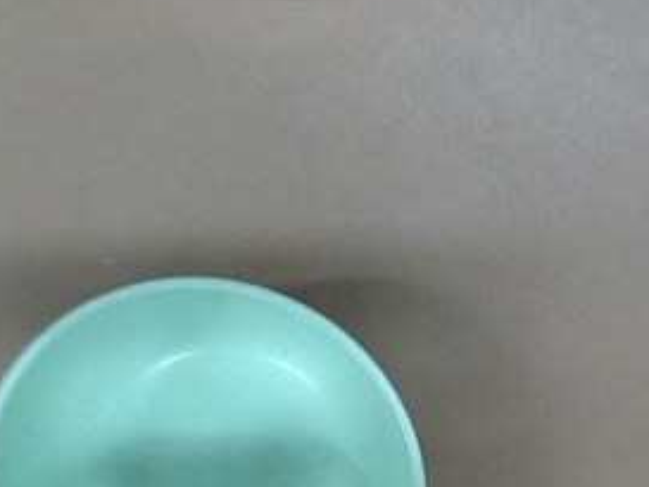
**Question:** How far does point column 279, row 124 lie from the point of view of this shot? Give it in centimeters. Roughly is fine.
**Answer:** About 31 centimeters.

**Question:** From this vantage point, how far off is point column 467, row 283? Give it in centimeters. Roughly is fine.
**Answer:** About 31 centimeters.

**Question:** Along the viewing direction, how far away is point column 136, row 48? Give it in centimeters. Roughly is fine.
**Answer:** About 31 centimeters.

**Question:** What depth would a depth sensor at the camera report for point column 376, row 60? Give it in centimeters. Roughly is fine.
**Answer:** About 31 centimeters.

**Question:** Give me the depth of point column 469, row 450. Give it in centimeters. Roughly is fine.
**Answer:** About 32 centimeters.

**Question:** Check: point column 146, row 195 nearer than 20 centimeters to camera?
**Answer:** No.

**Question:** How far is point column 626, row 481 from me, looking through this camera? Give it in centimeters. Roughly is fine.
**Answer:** About 31 centimeters.

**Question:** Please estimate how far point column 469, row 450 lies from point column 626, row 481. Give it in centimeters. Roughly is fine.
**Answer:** About 6 centimeters.

